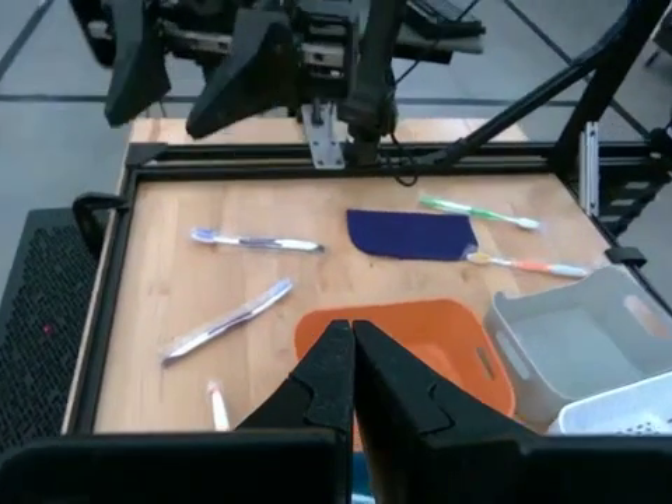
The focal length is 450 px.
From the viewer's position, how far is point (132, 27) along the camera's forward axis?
0.812ft

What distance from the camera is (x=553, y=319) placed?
1.999ft

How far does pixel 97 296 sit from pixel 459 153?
1.959 ft

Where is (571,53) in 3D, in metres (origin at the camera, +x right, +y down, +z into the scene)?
(1.775, -1.498, 3.537)

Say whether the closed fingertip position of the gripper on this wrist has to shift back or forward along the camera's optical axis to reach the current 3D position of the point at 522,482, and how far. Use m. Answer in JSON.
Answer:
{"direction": "back", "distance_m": 0.072}

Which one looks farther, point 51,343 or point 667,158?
point 667,158

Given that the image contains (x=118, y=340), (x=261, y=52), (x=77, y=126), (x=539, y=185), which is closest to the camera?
(x=261, y=52)

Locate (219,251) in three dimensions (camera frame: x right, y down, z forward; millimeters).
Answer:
(-163, -1, 619)

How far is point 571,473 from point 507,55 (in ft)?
12.585

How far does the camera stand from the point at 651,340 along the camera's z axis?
552 mm

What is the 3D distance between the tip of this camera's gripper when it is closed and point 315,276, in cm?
50.2

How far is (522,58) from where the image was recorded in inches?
133.18

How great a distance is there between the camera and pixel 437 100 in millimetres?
2804

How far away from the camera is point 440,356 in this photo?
544 mm

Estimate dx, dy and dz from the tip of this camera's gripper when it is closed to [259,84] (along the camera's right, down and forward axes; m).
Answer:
(-0.046, -0.114, 0.142)

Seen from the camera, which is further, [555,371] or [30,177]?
[30,177]

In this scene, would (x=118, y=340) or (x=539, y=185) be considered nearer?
(x=118, y=340)

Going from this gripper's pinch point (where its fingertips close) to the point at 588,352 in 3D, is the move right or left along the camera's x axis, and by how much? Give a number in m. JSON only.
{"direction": "right", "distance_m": 0.311}

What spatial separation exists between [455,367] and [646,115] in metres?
3.183

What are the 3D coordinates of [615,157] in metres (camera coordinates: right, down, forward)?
(0.520, -0.177, 0.879)

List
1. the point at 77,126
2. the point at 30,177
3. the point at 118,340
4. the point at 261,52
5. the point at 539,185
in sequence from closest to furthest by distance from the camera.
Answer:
the point at 261,52 < the point at 118,340 < the point at 539,185 < the point at 30,177 < the point at 77,126

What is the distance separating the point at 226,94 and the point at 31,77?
9.831ft

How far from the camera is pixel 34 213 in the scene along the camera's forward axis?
3.189ft

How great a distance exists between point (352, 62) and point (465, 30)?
927 mm

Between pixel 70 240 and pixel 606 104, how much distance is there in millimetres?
1043

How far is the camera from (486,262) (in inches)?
26.29

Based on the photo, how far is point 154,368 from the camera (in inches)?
19.23
